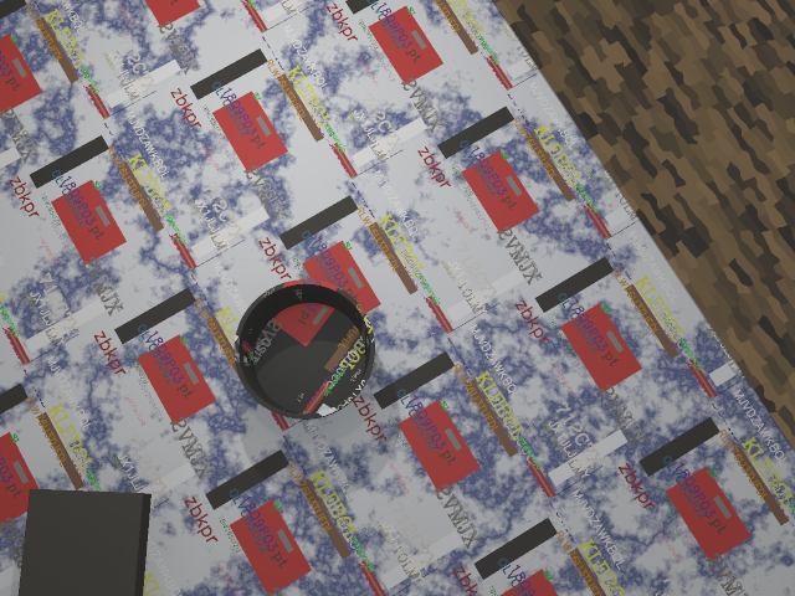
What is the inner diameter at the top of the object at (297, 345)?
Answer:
10.7 cm.
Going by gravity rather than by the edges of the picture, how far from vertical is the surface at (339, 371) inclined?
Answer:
90°.
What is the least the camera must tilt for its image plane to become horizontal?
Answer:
12°.
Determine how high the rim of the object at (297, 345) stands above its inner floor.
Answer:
5.2 cm.
